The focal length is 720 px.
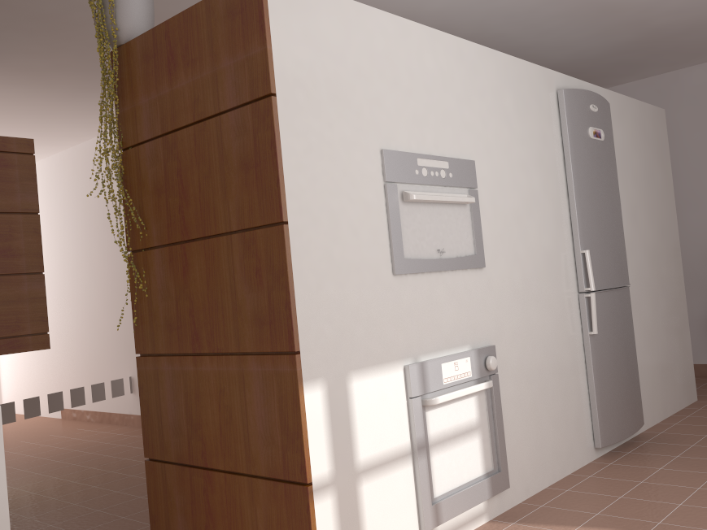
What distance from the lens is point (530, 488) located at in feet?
10.4

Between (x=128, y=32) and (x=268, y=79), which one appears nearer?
(x=268, y=79)

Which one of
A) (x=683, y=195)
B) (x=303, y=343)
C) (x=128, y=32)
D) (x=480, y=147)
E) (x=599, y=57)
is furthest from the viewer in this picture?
(x=683, y=195)

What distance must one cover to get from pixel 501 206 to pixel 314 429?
1466 mm

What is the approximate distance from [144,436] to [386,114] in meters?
1.53

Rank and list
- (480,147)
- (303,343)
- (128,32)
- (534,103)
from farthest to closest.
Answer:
(534,103)
(480,147)
(128,32)
(303,343)

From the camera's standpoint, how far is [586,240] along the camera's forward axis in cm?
372

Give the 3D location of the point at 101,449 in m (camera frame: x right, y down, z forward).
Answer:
(-1.81, 1.32, 5.15)

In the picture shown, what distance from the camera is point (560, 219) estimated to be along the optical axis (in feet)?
11.9

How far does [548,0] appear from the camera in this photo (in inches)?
161

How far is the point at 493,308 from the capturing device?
10.1 ft

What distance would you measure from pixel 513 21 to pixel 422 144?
201 centimetres

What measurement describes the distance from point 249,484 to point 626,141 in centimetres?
321

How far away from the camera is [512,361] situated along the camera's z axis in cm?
316

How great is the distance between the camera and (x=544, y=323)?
3402 millimetres

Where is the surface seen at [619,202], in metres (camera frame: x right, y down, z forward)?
(1.51, -0.35, 4.11)

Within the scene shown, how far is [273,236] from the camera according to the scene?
7.35 feet

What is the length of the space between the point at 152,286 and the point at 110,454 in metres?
2.69

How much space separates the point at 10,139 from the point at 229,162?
224 centimetres

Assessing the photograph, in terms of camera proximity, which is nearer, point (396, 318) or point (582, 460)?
point (396, 318)

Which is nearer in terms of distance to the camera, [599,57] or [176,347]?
[176,347]

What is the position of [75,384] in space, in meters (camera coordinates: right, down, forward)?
(-2.58, 1.10, 6.65)

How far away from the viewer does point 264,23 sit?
7.31 ft
